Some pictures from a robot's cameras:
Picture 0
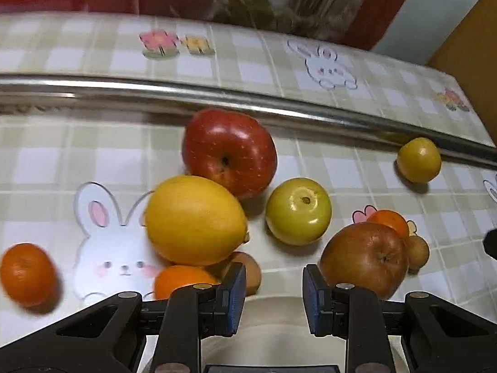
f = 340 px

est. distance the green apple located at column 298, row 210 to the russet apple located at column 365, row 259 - 2 inches
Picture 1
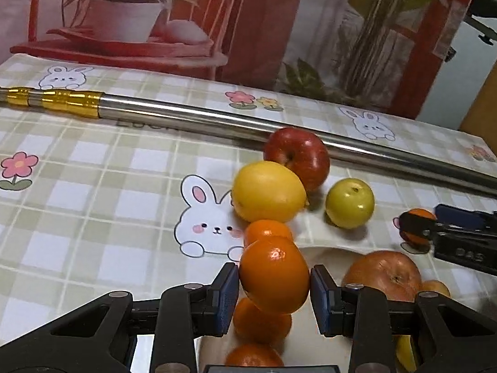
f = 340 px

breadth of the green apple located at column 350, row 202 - 2 inches
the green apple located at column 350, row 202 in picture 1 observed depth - 12 inches
